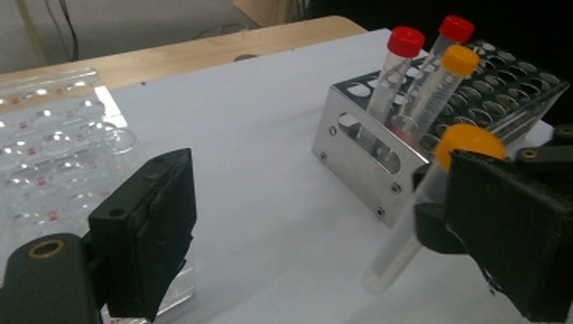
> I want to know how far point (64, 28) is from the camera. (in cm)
167.2
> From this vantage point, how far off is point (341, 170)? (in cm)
29.4
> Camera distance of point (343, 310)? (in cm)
21.8
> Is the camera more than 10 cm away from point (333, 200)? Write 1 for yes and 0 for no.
1
